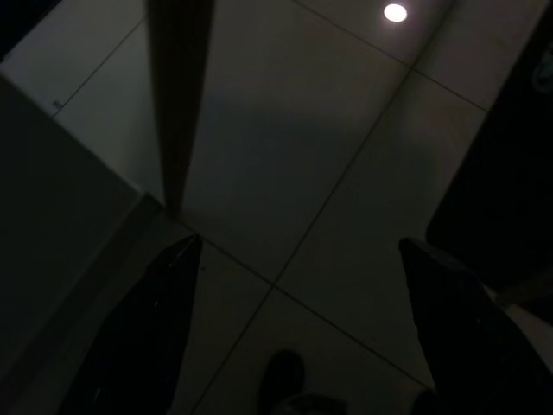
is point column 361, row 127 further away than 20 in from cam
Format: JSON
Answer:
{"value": true}
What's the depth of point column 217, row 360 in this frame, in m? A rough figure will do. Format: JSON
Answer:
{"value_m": 0.61}
